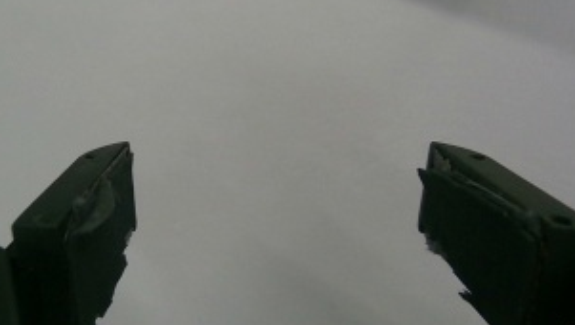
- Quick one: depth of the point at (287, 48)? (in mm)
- Roughly 210 mm.
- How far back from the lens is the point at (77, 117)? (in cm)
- 18.8 cm from the camera.
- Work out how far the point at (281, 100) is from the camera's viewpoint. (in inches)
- 7.7 in from the camera.
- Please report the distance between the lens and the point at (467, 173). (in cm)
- 8.8 cm from the camera.
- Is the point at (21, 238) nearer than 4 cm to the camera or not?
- no
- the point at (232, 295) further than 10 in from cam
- no
